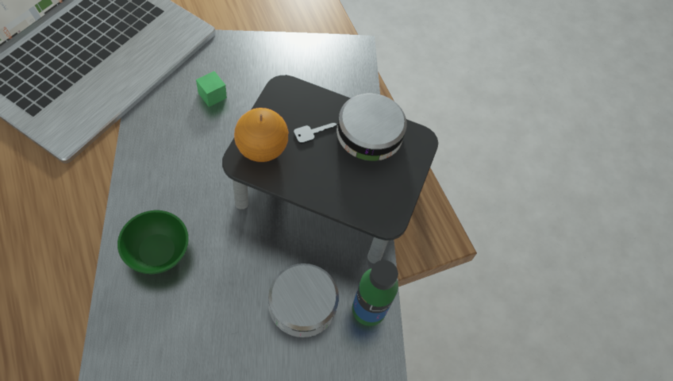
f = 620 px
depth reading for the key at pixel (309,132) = 78 cm
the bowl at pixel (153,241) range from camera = 79 cm
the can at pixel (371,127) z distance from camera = 75 cm
